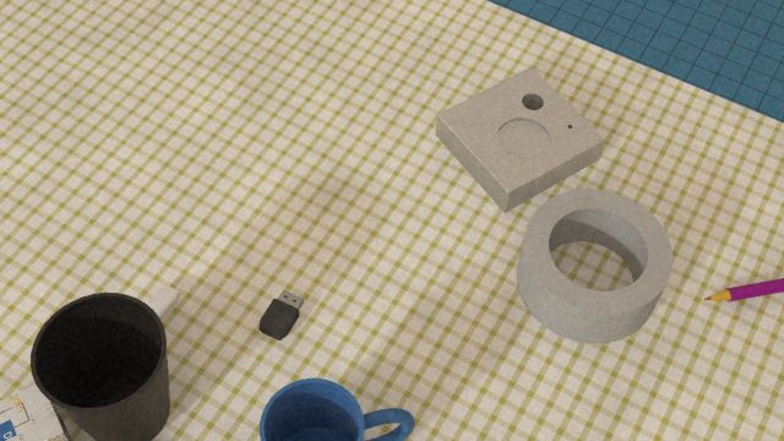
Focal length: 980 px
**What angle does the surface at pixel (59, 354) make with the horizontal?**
approximately 82°

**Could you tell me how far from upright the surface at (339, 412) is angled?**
approximately 0°

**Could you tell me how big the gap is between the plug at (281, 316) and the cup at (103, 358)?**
approximately 8.0 centimeters

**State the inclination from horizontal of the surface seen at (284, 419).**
approximately 90°

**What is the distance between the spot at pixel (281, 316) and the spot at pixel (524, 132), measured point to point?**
approximately 26.6 centimeters

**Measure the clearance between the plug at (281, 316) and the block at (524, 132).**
approximately 18.7 centimeters

